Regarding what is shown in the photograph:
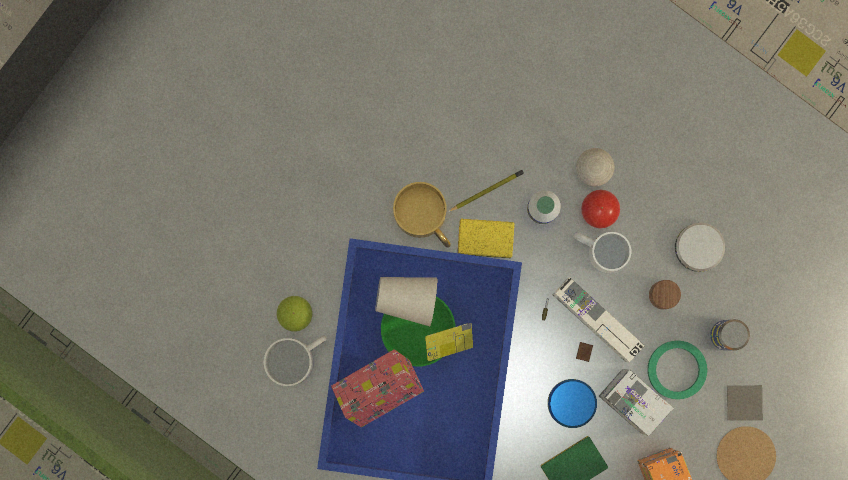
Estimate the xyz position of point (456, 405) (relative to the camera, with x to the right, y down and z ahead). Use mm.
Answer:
(57, 289, 4393)

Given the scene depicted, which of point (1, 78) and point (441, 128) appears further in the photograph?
point (441, 128)

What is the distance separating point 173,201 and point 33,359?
23.49 inches

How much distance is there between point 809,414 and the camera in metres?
4.395

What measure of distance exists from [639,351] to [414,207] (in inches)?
18.47

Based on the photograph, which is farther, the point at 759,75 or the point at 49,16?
the point at 759,75

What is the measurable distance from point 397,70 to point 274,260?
397 millimetres

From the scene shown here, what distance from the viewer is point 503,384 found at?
4323 millimetres

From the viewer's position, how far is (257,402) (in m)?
4.396

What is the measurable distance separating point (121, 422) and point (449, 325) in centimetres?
82.8

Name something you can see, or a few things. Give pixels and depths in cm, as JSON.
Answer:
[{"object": "cylinder", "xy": [664, 294], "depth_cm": 434.6}, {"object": "cup", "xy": [407, 298], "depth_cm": 429.6}]

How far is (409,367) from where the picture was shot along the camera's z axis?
433.4 centimetres

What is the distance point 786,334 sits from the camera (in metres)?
4.401

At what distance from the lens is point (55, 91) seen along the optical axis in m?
4.420

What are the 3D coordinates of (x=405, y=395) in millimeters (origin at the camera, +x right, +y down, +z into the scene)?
(-32, 267, 4321)

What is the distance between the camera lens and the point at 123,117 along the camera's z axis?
441.8 cm

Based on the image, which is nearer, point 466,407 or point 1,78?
point 1,78

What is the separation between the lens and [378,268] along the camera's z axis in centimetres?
440.4
